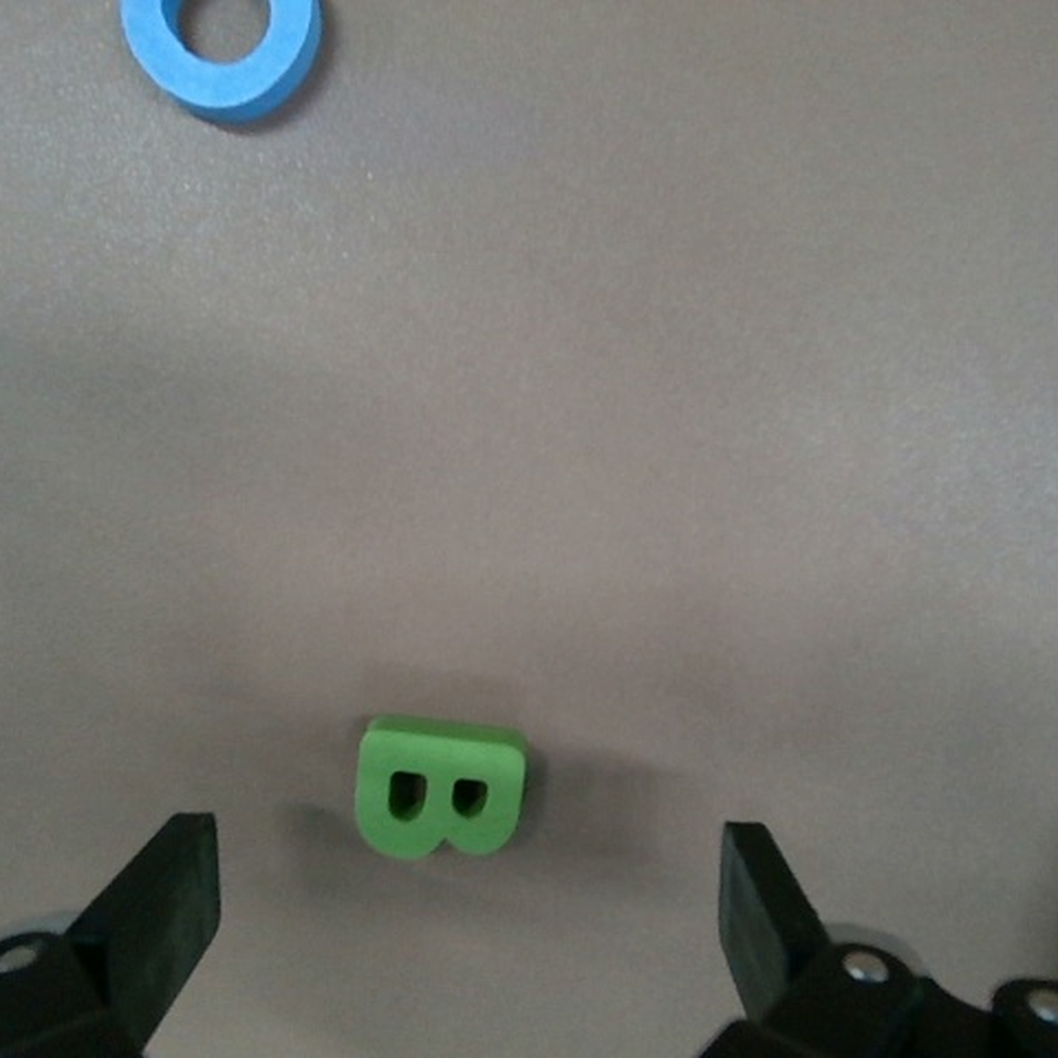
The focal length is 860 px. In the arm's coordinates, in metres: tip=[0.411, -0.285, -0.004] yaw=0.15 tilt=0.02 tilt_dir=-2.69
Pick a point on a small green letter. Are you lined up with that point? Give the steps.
Small green letter: pixel (437, 781)
Where the gripper would land: (472, 857)
Offset right in the image ≈ -0.005 m
Offset up in the image ≈ 0.020 m
Image right, in the arm's axes = (cos(yaw), sin(yaw)) = (cos(0.15), sin(0.15)) = (0.989, 0.149)
Image up, in the arm's axes = (-sin(yaw), cos(yaw)) = (-0.149, 0.989)
Move = offset right × image right + offset up × image up = -0.005 × (0.989, 0.149) + 0.020 × (-0.149, 0.989) = (-0.008, 0.019) m
New position = tip + move = (0.411, -0.285) + (-0.008, 0.019) = (0.403, -0.266) m
Length of the move = √((-0.008)² + 0.019²) = 0.021 m
Lined up (within 0.02 m)? 0.021 ≥ 0.02, so no
